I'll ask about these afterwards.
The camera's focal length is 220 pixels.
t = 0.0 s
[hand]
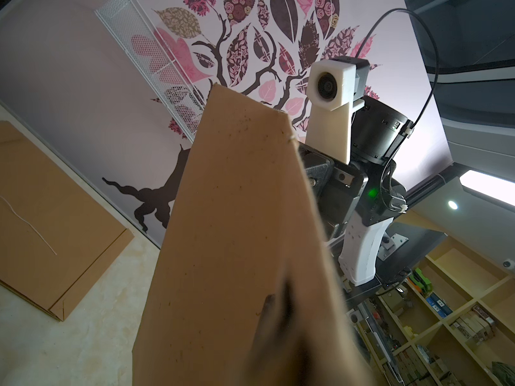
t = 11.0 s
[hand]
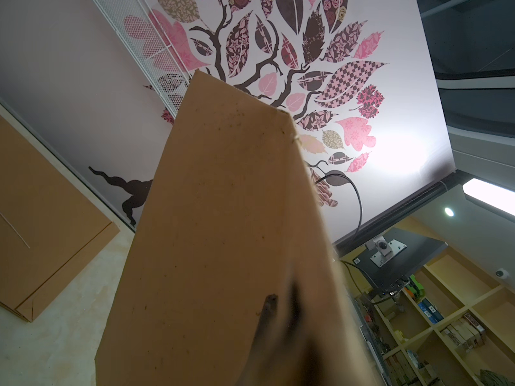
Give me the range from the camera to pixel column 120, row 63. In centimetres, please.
~51.9 centimetres

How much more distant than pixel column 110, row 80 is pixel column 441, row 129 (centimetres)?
~8.0 centimetres

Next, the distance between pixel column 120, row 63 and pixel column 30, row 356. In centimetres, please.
~52.2 centimetres

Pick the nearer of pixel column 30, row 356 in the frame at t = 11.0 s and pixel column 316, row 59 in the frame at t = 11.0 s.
pixel column 30, row 356 in the frame at t = 11.0 s

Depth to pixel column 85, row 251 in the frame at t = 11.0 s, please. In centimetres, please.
~47.3 centimetres

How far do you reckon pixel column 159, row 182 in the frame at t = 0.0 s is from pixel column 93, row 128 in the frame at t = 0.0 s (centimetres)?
~19.6 centimetres

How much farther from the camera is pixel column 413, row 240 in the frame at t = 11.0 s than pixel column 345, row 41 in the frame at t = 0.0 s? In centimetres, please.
12.5 centimetres

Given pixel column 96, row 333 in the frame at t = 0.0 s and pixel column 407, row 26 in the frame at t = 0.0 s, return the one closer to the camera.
pixel column 96, row 333 in the frame at t = 0.0 s

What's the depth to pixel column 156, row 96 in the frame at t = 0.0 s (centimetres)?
~57.1 centimetres

